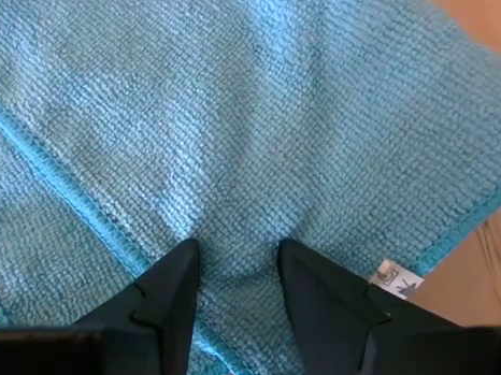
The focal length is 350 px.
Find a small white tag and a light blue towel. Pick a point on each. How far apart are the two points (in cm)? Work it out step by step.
Small white tag: pixel (397, 279), depth ~ 9.6 cm
Light blue towel: pixel (127, 125), depth ~ 11.3 cm
Offset in the image plane ~ 9.2 cm
Depth offset = 11.3 - 9.6 = 1.7 cm
Straight-line distance = sqrt(offset in the image plane**2 + depth offset**2) = sqrt(9.2**2 + 1.7**2) = 9.4 cm
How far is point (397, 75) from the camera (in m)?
0.105
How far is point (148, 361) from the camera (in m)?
0.051
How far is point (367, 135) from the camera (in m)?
0.105
